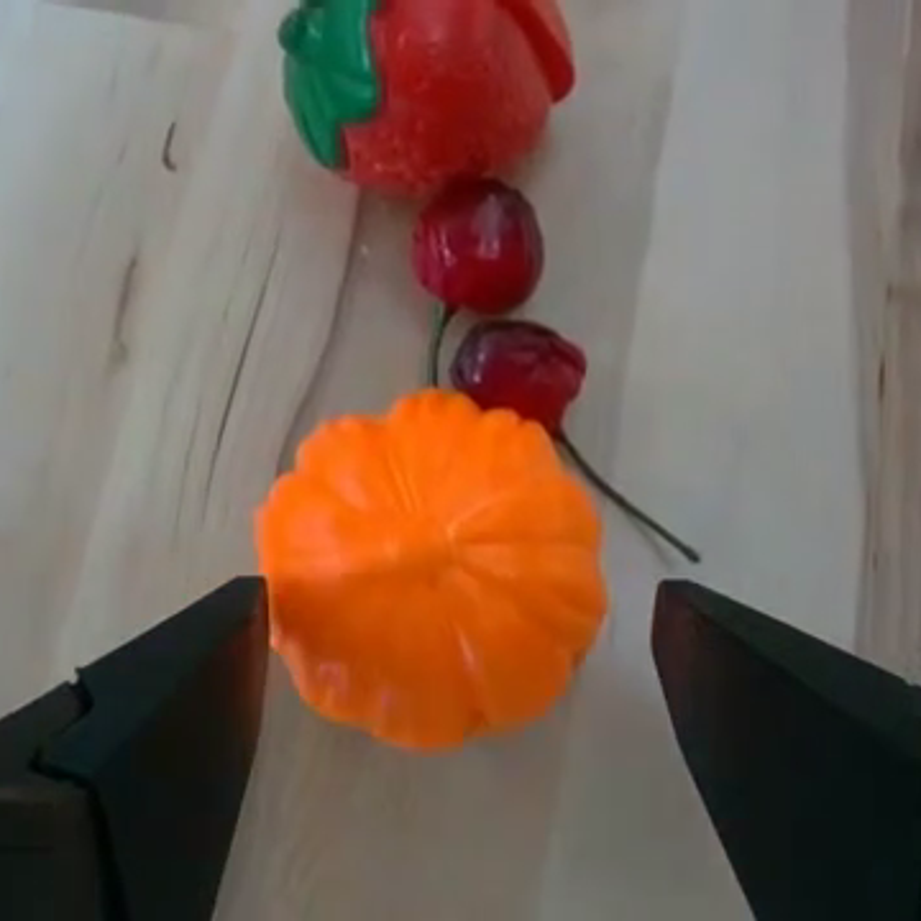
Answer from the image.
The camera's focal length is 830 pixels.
Input: 1 centimeter: is the red fruit at (479, 251) wider than that? (Y/N)
Output: Y.
Input: Quick one: depth of the orange pumpkin at (428, 533) (cm)?
Output: It's 10.7 centimeters away.
